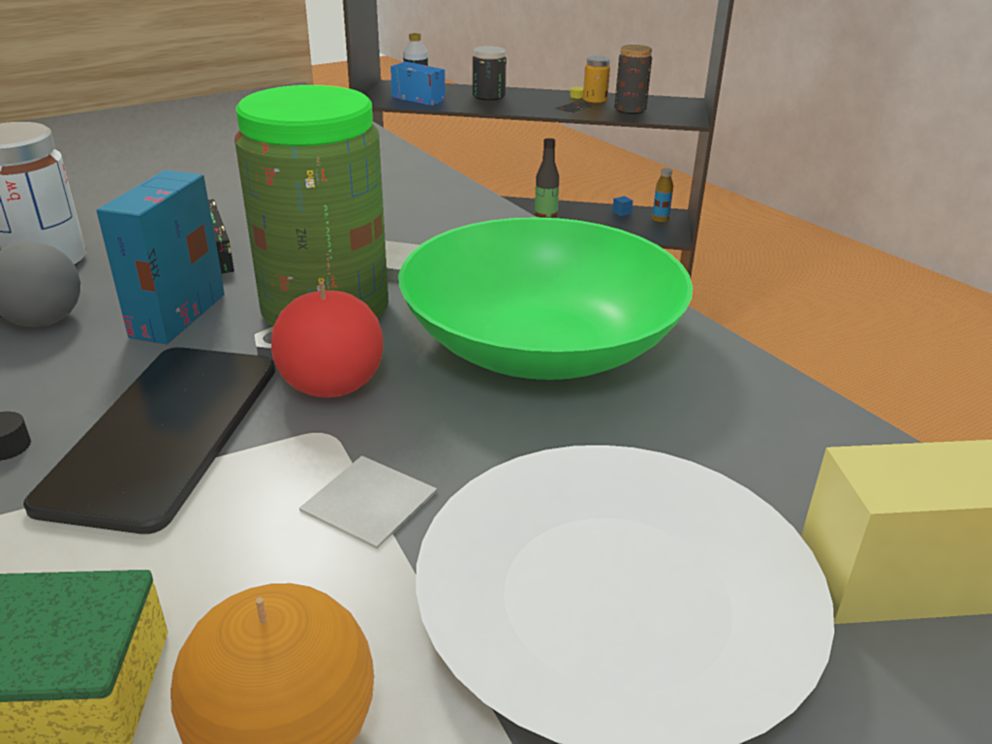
Q: Along the viewing direction, how far away is the ball at <37, 284>?
A: Maybe 55.1 centimetres.
Q: Which is the more distant of the spot at pixel <679, 573> and the bowl at <544, 294>?
A: The bowl at <544, 294> is deeper.
Q: Distance of the box at <162, 255> from the lens?
A: Close to 54.6 centimetres.
Q: Compare the depth of the spot at pixel <517, 6> and the spot at pixel <91, 550>; which is closer to the camera?
A: The spot at pixel <91, 550>, it seems.
Q: Determine the distance from the spot at pixel <91, 550> to the ball at <37, 284>.
A: They're about 22.3 centimetres apart.
Q: What depth would a depth sensor at the camera report for the tile at <368, 501>?
A: It's about 43.9 centimetres away.
